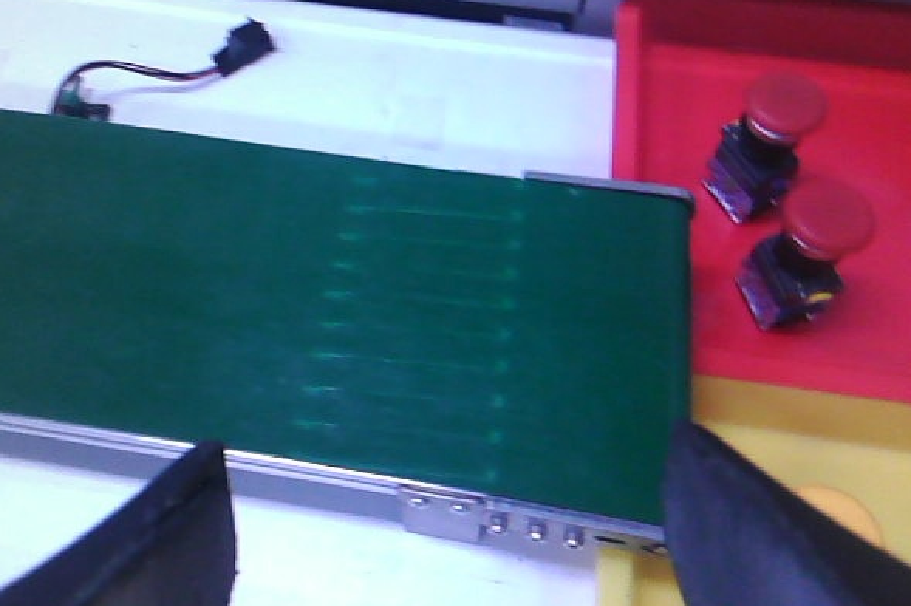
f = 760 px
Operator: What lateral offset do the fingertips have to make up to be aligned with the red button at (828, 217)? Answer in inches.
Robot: Right by 6.5 in.
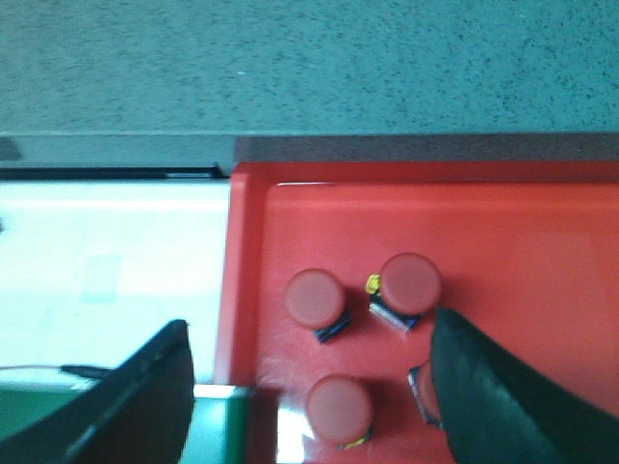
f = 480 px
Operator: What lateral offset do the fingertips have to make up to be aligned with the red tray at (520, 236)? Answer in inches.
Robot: Right by 6.0 in.
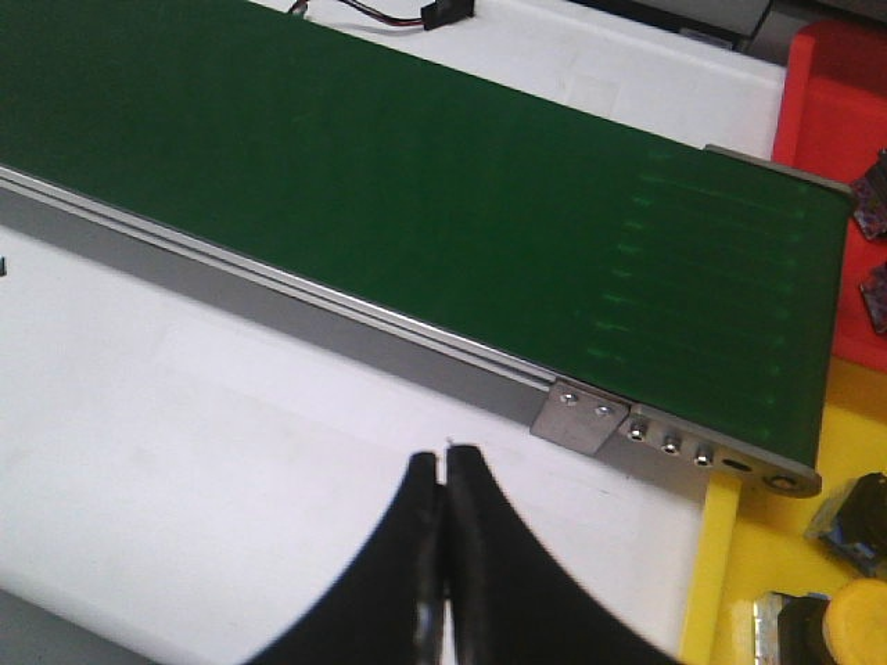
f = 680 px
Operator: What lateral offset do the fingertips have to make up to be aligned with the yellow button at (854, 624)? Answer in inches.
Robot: Right by 5.7 in.
